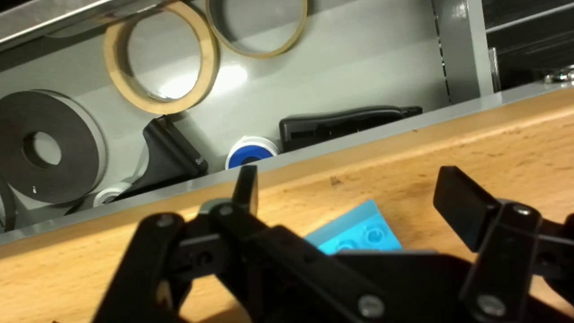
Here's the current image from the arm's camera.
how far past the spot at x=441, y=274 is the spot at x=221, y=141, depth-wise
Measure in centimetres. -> 23.4 cm
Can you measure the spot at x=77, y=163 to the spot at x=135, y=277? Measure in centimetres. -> 30.0 cm
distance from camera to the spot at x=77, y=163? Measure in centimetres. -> 32.7 cm
